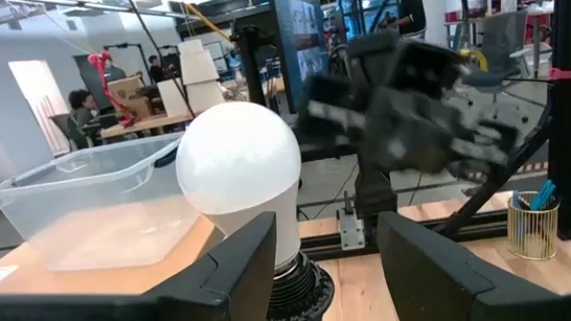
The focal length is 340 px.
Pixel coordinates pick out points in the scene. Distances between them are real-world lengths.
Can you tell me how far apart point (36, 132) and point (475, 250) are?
6014 mm

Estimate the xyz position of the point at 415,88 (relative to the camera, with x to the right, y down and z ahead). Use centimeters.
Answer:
(11.9, -6.6, 30.4)

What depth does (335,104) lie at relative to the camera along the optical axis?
300 millimetres

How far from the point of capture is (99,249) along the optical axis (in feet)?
2.781

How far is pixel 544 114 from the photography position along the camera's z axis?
23.76 inches

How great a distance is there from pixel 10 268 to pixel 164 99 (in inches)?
61.14

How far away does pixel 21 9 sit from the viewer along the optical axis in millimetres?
4901

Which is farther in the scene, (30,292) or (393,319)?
(30,292)

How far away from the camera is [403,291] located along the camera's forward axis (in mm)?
87

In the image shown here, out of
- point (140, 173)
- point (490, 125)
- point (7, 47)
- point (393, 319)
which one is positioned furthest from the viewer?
point (7, 47)

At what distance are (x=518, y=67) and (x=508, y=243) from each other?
3991 millimetres

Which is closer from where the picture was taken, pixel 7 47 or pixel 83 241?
pixel 83 241

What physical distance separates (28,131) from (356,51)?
597.8cm

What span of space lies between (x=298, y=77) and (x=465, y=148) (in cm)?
74.9

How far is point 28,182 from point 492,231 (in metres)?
1.134

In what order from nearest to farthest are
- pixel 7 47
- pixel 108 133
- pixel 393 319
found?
1. pixel 393 319
2. pixel 108 133
3. pixel 7 47

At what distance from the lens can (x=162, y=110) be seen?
8.223 feet

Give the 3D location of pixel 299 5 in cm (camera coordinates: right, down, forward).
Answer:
(4.7, -50.3, 111.0)

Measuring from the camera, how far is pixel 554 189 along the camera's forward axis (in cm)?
61.2

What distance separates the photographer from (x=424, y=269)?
7.5 cm

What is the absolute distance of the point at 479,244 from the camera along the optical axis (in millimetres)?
679

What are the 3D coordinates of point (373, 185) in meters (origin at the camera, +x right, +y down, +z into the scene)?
(0.178, 0.051, 0.672)
